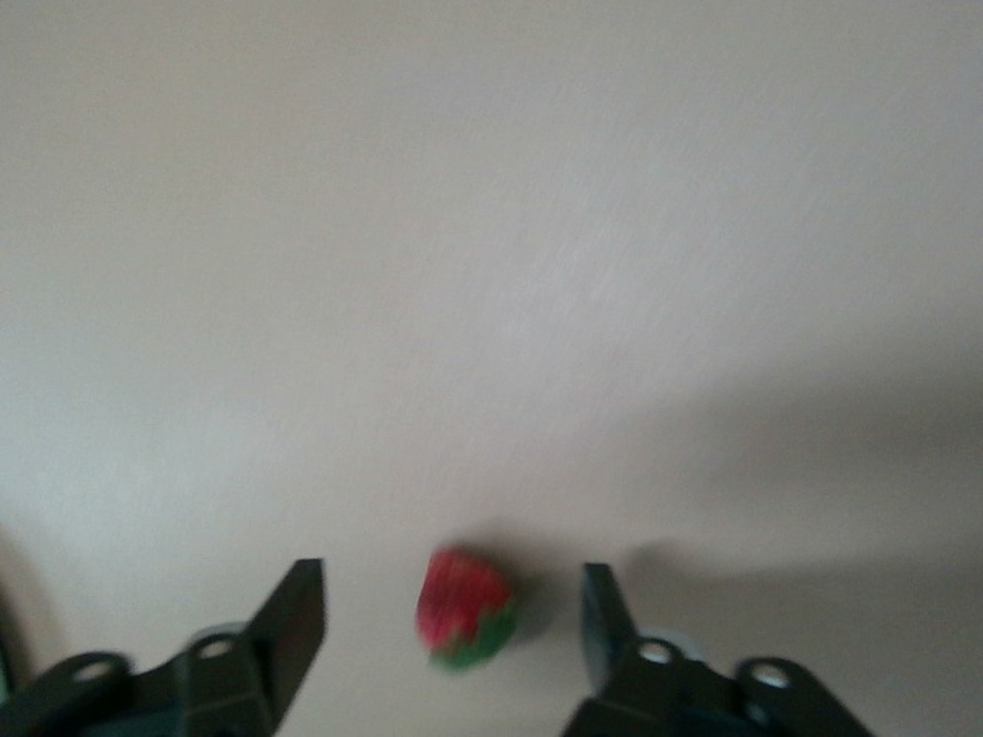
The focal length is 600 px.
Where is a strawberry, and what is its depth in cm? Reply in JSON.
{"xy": [466, 607], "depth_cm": 18.4}
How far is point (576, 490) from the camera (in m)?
0.185
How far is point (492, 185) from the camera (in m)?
0.191
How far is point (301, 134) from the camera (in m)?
0.222
